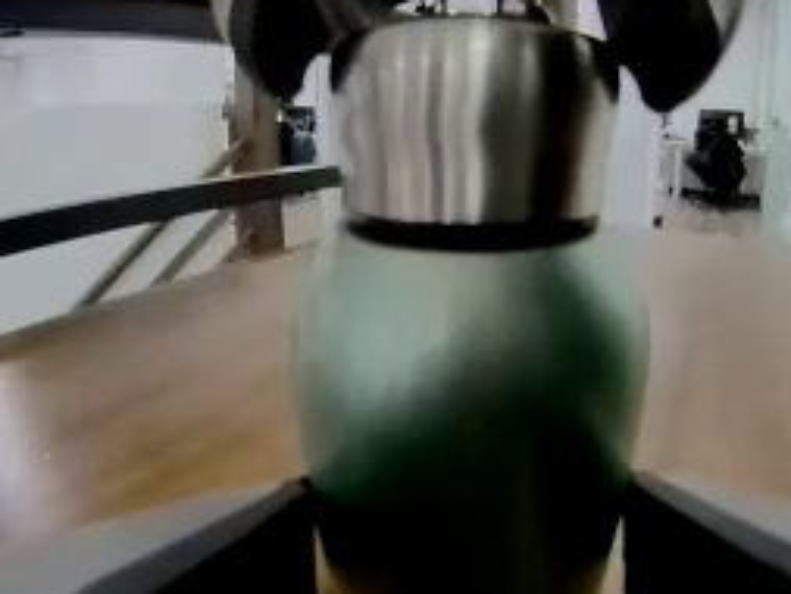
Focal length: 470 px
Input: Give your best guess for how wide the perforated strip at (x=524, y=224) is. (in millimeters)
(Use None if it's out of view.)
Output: None
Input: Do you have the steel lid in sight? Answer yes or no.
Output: yes
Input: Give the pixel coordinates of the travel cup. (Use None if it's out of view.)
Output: (x=467, y=373)
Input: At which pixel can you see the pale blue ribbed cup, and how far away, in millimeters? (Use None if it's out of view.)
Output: None
